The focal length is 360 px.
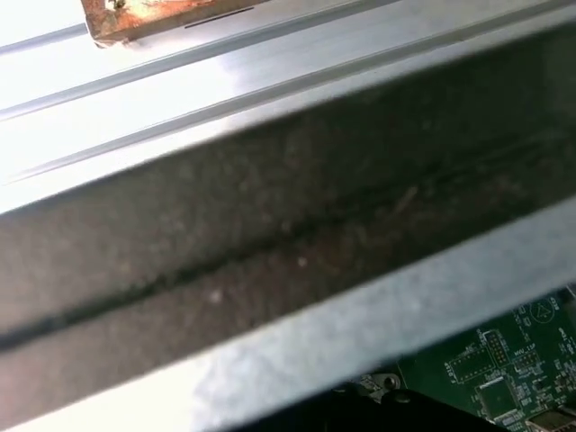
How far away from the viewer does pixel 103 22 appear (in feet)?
0.665

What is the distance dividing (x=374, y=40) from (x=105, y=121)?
0.166 metres

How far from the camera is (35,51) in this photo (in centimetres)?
20.5

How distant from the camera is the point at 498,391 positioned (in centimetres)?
16.6

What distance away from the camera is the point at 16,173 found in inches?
7.58

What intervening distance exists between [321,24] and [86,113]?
0.148 meters

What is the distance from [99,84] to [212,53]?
68mm

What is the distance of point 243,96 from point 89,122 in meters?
0.088

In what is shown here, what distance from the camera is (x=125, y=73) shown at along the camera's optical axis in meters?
0.205

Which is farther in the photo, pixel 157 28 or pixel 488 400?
pixel 157 28

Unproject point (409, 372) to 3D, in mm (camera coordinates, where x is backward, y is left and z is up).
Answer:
(-166, -57, -71)

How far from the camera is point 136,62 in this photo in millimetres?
207

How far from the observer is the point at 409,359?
16.7 cm

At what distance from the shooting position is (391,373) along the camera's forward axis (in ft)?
0.541

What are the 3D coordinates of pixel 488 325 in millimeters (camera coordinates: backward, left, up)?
(-172, -97, -51)

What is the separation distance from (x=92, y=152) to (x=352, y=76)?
6.11 inches

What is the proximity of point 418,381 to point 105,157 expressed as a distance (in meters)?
0.197

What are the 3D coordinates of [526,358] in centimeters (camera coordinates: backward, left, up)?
(-17.0, -11.5, -6.7)

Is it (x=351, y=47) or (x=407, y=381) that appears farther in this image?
(x=351, y=47)

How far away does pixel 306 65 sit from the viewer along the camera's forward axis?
8.32 inches

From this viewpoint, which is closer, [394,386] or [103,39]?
[394,386]
